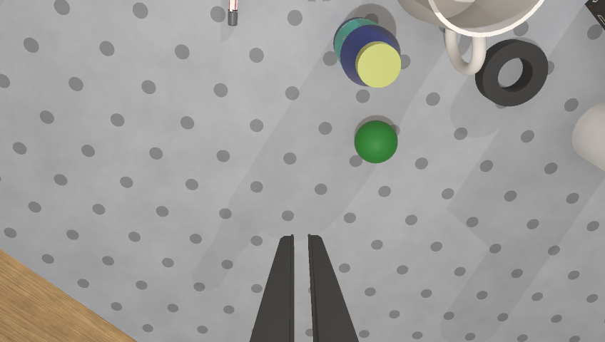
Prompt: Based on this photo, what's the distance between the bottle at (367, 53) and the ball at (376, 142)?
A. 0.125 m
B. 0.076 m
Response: A

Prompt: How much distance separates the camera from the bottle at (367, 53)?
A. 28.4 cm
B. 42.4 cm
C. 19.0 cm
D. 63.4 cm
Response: A

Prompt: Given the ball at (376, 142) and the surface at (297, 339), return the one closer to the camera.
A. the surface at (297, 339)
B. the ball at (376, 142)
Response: B

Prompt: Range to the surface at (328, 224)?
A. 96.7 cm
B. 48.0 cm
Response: B

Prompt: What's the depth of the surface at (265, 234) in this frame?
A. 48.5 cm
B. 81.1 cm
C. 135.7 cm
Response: A

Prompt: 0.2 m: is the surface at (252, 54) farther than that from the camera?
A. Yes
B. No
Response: A

